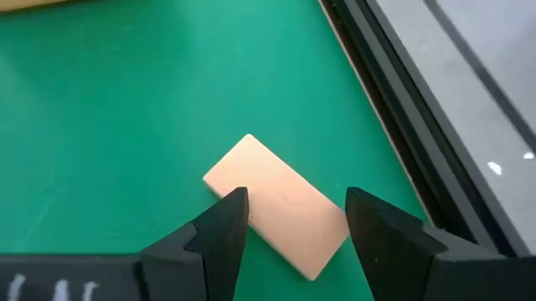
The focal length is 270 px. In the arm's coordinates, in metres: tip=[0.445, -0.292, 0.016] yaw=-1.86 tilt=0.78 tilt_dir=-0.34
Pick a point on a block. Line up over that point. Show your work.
Block: pixel (296, 218)
Where the gripper would land: (295, 199)
Gap right in the picture ~ 0.000 m
Gap up in the picture ~ -0.007 m
Picture right, in the arm's axes = (cos(yaw), sin(yaw)) = (cos(-1.86), sin(-1.86)) = (-0.285, -0.958)
Picture up, in the arm's axes = (-sin(yaw), cos(yaw)) = (0.958, -0.285)
Move = gap right * picture right + gap up * picture up = 0.000 * (-0.285, -0.958) + (-0.007) * (0.958, -0.285) = (-0.007, 0.002) m
Goal = tip + move = (0.445, -0.292) + (-0.007, 0.002) = (0.438, -0.290) m
Distance to move = sqrt((-0.007)**2 + 0.002**2) = 0.007 m
Lined up before the move (within 0.02 m)? 0.007 < 0.02, so yes
